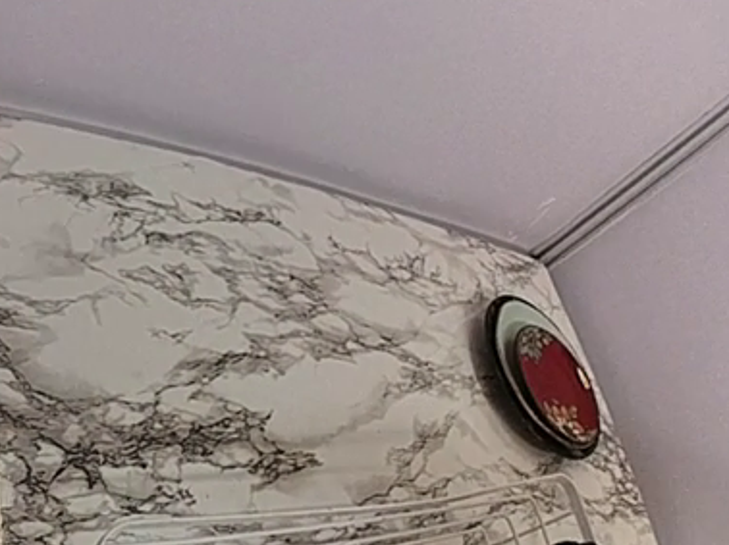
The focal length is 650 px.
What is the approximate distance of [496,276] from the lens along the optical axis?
88.6cm

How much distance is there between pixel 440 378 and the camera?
2.189 feet

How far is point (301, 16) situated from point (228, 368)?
0.320 m

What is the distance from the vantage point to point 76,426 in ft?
1.264

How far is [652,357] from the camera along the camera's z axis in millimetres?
896

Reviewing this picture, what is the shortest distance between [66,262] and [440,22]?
0.415 m

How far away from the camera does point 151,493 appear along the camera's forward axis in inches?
15.42

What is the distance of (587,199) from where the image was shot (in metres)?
0.966

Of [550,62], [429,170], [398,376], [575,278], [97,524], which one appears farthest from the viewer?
[575,278]

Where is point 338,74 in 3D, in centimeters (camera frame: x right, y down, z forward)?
(-2.3, -19.8, 63.2)

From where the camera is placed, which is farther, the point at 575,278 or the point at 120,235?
the point at 575,278

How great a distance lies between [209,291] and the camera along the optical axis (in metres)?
0.532

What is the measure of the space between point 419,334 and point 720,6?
55.0 centimetres

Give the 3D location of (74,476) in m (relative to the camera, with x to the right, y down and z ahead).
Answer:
(-0.181, 0.126, 0.364)

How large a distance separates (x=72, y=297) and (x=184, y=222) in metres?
0.146

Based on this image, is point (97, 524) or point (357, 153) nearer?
point (97, 524)

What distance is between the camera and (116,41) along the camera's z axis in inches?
20.29
